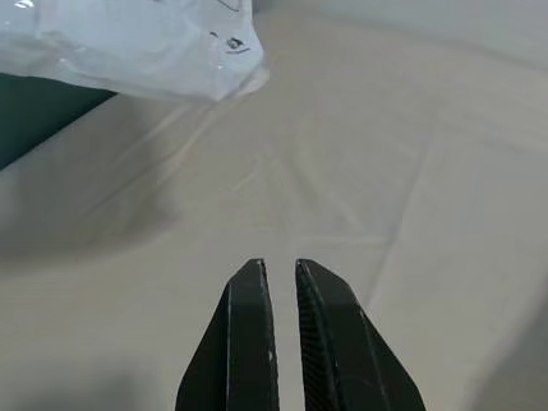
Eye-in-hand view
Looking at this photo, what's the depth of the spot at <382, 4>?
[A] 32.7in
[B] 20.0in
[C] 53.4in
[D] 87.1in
A

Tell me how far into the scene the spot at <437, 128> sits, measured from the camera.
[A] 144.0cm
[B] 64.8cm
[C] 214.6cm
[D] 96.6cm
B

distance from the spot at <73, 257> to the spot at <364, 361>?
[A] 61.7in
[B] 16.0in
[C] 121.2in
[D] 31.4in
B

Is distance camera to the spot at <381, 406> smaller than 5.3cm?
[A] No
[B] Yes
A

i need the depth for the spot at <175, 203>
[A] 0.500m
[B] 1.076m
A

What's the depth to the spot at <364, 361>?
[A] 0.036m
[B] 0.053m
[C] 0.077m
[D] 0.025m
C

